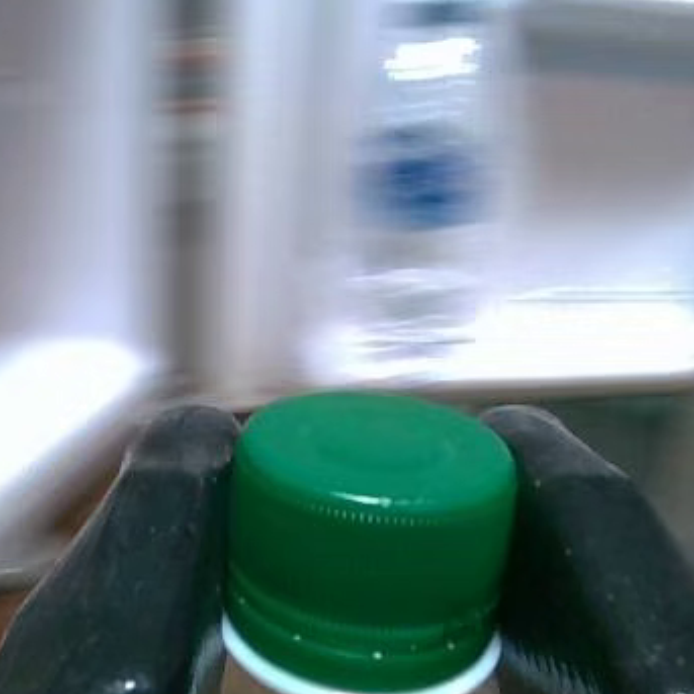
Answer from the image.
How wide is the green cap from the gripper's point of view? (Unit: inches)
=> 1.0
